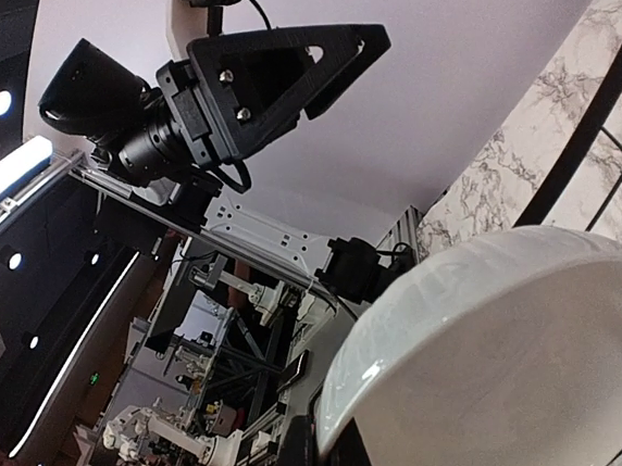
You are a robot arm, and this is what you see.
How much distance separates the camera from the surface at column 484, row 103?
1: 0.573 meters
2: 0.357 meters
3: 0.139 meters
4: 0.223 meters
1: 0.573 meters
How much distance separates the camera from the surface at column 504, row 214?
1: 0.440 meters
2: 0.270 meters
1: 0.440 meters
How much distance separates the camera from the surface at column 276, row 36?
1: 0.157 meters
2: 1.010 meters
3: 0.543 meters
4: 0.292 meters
1: 0.157 meters
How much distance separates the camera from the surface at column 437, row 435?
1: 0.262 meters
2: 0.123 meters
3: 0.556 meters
2: 0.123 meters
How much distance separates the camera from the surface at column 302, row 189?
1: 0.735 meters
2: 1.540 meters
1: 0.735 meters
